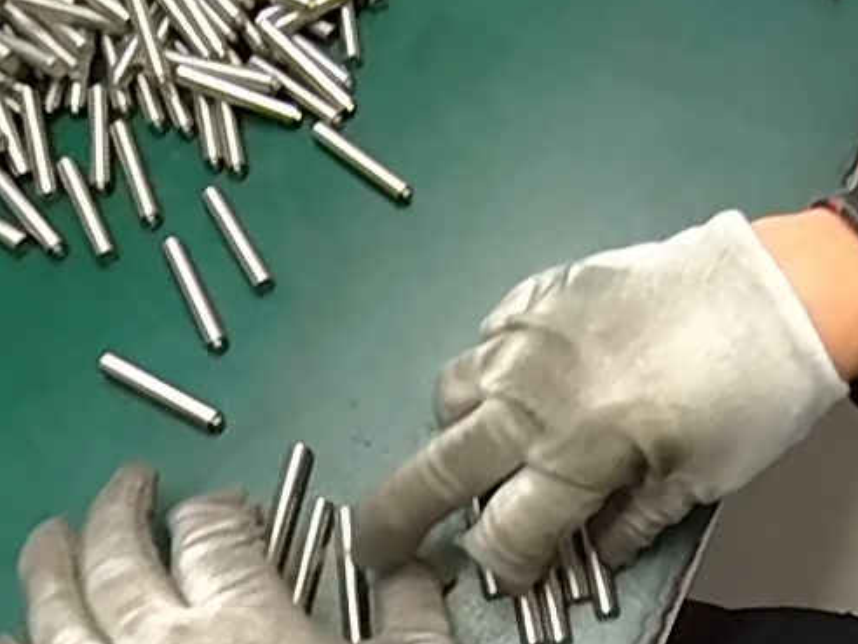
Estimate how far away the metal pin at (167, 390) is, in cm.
34.0
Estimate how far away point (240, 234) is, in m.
0.364
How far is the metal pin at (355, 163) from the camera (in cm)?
38.3
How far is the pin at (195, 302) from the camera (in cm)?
35.6
